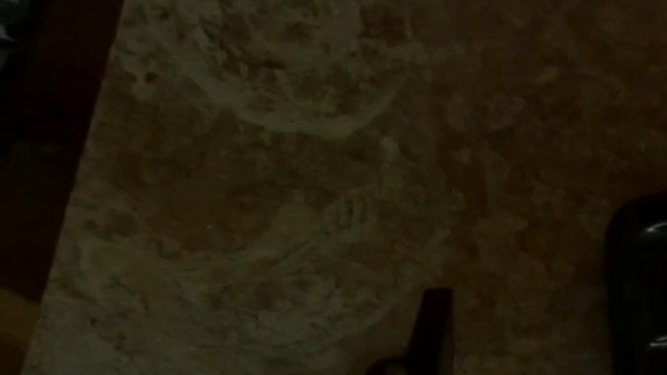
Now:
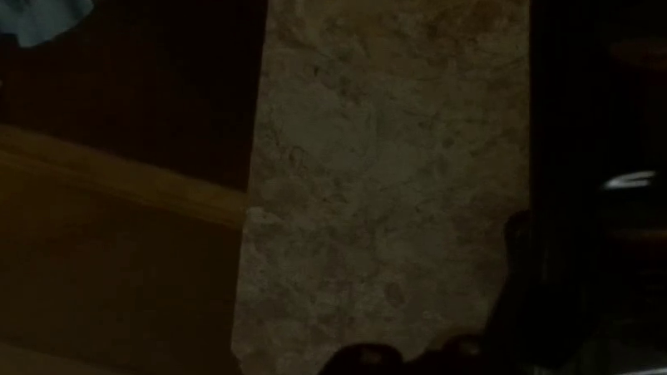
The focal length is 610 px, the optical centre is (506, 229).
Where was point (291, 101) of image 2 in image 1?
[64, 348]
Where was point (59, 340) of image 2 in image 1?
out of view
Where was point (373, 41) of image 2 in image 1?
[155, 303]
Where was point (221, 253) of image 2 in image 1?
out of view
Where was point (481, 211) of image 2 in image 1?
out of view
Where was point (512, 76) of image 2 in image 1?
[292, 356]
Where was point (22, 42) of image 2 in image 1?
out of view
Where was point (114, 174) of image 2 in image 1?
[12, 315]
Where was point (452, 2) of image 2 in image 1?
[237, 279]
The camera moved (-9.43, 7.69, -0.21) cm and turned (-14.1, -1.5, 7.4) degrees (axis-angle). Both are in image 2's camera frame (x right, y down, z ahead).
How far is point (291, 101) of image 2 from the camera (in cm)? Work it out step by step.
Same point in image 1: (64, 348)
Lens distortion: small
Corrected for the turn = (64, 348) rotated by (14.1, 1.5, -7.4) degrees = (108, 248)
Disparity in x = 108 − 291 = -183 px
Pixels from centre = 108 − 506 = -398 px
Depth = (focal length × move right − pixels from centre × move ahead) ÷ disparity = (610 × (-9.43) − (-398) × (-0.21)) ÷ (-183) = (-5752.3 − 83.58) ÷ (-183) = -5835.88 ÷ (-183) = 31.9 cm
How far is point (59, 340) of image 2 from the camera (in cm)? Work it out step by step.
Same point in image 1: out of view, so can't triangulate
Estimated depth ≈ 64.1 cm
